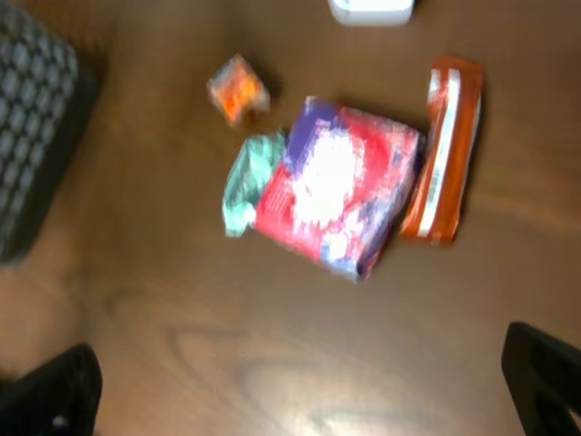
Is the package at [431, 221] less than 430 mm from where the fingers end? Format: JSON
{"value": true}

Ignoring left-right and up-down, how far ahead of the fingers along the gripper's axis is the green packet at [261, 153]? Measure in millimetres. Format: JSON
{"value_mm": 316}

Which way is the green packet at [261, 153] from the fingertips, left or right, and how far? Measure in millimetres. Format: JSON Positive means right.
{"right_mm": -30}

